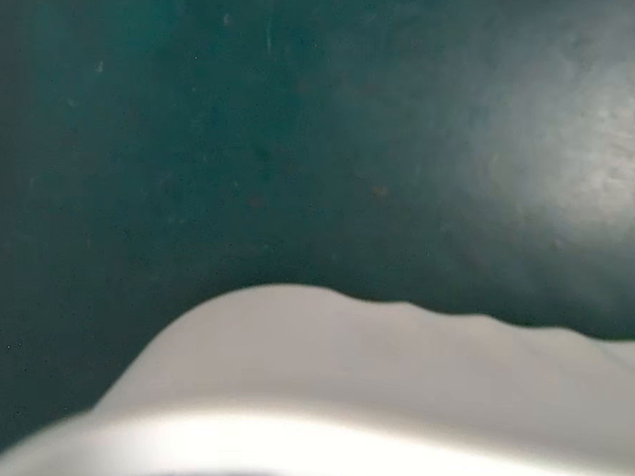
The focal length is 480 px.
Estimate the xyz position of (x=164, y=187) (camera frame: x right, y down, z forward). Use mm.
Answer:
(-34, -11, 102)

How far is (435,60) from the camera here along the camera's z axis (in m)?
0.098

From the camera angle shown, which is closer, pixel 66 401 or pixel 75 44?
pixel 75 44

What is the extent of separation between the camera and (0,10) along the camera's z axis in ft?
0.298

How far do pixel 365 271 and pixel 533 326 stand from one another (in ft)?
0.124

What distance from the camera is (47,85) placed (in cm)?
9.5

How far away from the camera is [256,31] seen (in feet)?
0.312

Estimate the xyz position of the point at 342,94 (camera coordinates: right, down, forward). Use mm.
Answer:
(5, -29, 99)

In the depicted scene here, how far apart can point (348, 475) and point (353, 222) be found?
4.5cm

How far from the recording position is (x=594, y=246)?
0.358 feet

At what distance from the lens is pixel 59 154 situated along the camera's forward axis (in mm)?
99

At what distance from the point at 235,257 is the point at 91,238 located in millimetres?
34

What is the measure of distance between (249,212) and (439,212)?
0.041m

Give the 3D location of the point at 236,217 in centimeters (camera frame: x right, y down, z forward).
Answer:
(-1.9, -0.5, 10.4)

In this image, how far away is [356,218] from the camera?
0.106m

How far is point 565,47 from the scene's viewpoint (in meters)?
0.099

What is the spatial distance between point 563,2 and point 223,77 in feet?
0.228

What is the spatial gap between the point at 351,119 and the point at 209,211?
0.118ft

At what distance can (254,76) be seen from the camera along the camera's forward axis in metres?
0.097
